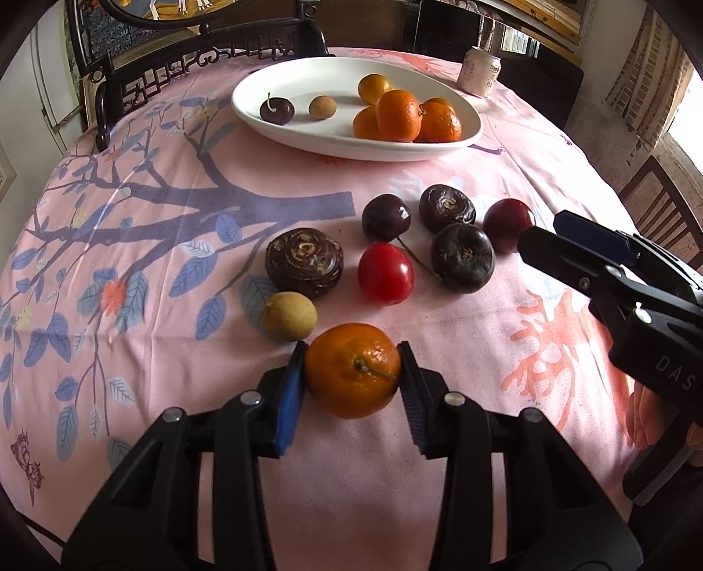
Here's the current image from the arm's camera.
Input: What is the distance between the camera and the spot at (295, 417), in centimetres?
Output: ~8.7 centimetres
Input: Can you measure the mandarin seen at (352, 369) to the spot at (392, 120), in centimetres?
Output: ~14.9 centimetres
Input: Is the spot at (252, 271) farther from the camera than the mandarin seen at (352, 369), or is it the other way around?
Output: The spot at (252, 271)
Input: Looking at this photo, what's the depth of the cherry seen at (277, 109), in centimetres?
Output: ~19.5 centimetres
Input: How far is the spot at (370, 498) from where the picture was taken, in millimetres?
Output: ~93 millimetres
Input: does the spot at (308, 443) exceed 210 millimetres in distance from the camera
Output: No
